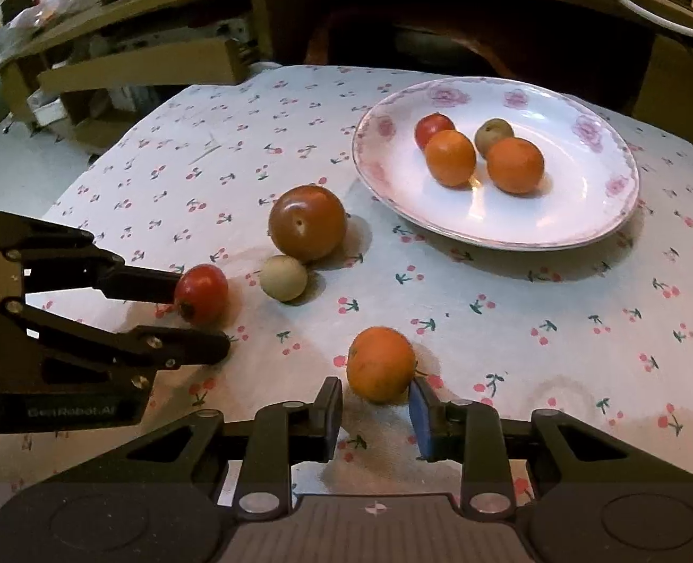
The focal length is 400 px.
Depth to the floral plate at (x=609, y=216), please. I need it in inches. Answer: 7.0in
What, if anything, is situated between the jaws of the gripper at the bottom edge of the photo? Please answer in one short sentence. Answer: A round orange fruit is between the jaws of the gripper.
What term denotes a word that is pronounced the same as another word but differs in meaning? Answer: A homophone
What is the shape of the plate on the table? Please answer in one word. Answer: Round
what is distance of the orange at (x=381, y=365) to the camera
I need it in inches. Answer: 5.4in
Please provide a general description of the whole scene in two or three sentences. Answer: A table covered with a white cloth printed with small red cherries holds a floral plate and several round, fruit-like items in red, orange, brown and pale green. Four of these items rest on the plate, while the others are on or just above the cloth. Two black grippers reach into view, one from the left and one from the bottom.
